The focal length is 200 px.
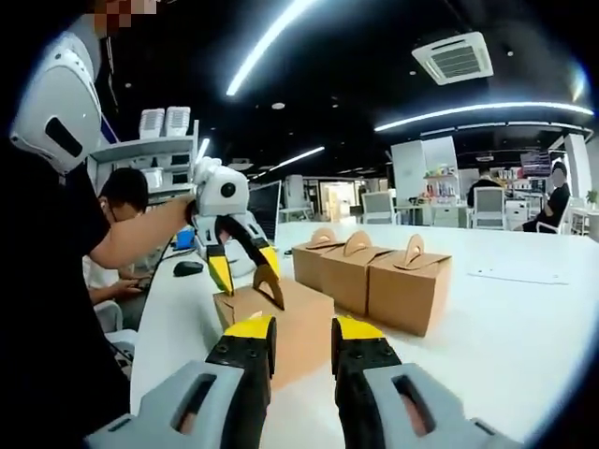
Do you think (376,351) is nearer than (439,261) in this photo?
Yes

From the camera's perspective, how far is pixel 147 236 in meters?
0.275

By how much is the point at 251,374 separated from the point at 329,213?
17.478 feet

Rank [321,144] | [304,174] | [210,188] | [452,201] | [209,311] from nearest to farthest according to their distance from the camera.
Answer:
1. [210,188]
2. [209,311]
3. [452,201]
4. [321,144]
5. [304,174]

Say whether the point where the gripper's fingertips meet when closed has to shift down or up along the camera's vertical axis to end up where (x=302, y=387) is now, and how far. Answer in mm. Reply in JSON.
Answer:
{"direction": "down", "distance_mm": 102}

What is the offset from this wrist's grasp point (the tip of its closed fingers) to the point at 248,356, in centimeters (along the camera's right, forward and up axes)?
(-3.3, -6.4, 0.3)

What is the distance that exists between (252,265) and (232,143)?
4.479 meters

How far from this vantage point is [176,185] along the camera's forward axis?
6.098 feet

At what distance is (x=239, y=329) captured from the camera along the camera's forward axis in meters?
0.084

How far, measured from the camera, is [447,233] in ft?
2.260

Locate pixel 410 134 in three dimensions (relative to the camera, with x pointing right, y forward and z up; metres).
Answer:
(2.590, 3.886, 2.212)

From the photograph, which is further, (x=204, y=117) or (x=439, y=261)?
(x=204, y=117)

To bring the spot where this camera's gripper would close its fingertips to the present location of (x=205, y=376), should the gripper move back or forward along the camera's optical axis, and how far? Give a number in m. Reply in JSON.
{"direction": "back", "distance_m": 0.081}

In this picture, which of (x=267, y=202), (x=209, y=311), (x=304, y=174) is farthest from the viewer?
(x=304, y=174)

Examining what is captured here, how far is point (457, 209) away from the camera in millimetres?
2276

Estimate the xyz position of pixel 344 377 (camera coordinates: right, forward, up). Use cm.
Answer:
(1.6, 6.0, -6.0)

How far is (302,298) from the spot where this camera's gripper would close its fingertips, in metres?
0.053

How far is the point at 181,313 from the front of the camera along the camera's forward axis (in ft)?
0.936

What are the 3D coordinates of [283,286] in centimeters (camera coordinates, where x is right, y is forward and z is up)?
(-2.2, 21.0, -6.7)

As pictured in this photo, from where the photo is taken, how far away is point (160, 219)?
0.287 metres

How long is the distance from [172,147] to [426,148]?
4.457m

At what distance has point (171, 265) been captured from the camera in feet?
2.018

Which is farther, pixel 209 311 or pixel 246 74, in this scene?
pixel 246 74

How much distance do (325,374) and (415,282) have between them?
14.2 centimetres

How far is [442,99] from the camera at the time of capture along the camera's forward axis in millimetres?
2137

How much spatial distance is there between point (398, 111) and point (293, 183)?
3.377 meters

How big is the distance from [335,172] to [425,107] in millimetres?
3001
